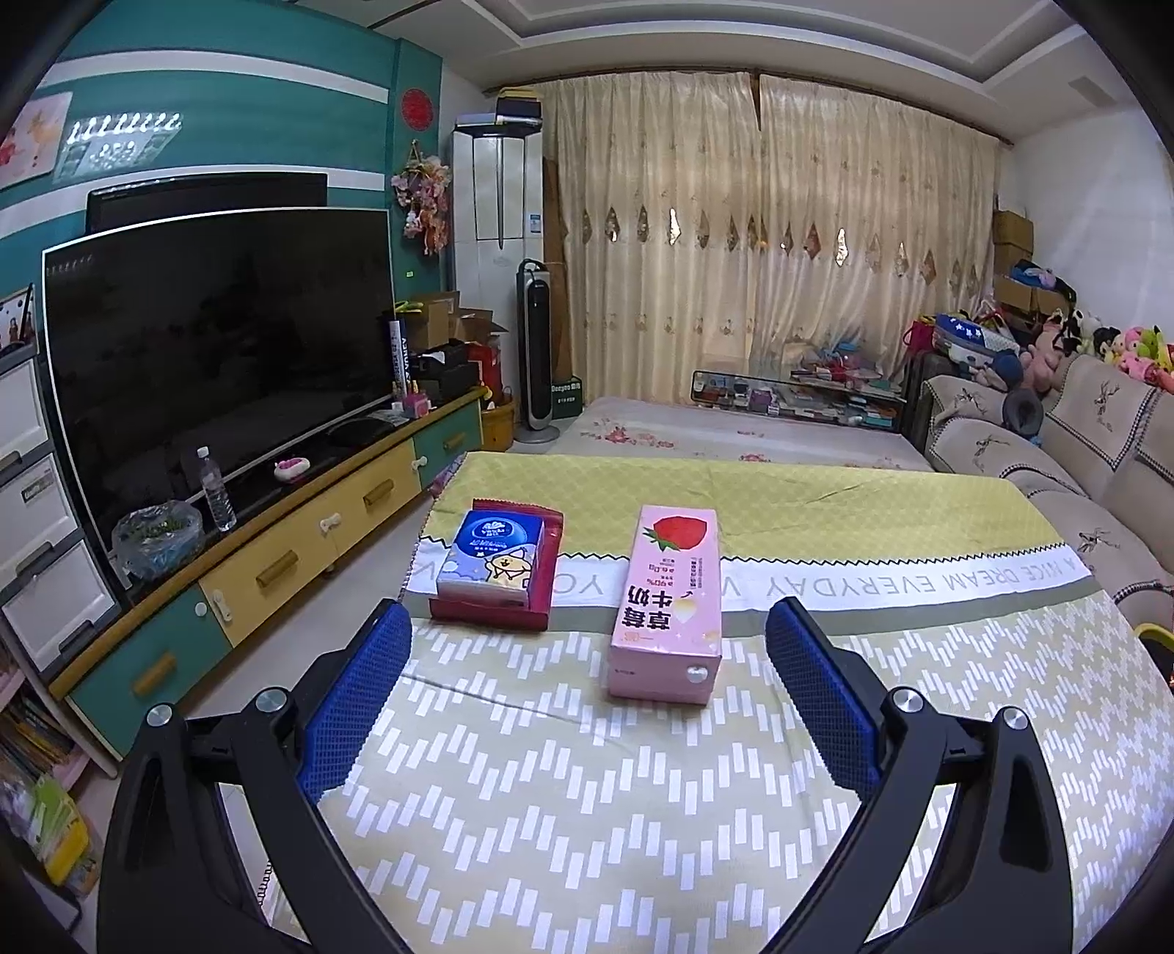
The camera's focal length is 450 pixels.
Is the red box near x=539, y=587 positioned nearer to the camera than the TV cabinet near x=293, y=542, or farther away from it? Answer with closer or farther.
Answer:
closer
Answer farther or closer: relative to the camera, which way must the yellow-green patterned cloth near x=660, y=807 move to reach the blue tissue pack?
Answer:
farther
quick depth q: does the pink strawberry milk carton near x=668, y=606 need to go farther from the cam or closer to the cam to get to the TV cabinet near x=293, y=542?
Answer:
farther
Looking at this image, is the pink strawberry milk carton near x=668, y=606 too wide for a gripper whose fingers open to 1 inch? (Y/N)
Answer:
Y
Given the red box near x=539, y=587, is the TV cabinet near x=293, y=542 left or right of it in the image?
Answer:
left
To bring the pink strawberry milk carton near x=668, y=606 to the TV cabinet near x=293, y=542, should the robot move it toward the left or the right side of the image?
Answer:
left
The yellow-green patterned cloth near x=660, y=807 is the target. Which way does the TV cabinet near x=293, y=542 have to move in the image to reach it, right or left?
Answer:
right
The blue tissue pack is the destination. Which way should the pink strawberry milk carton near x=668, y=606 be pushed: left or right?
Answer:
left
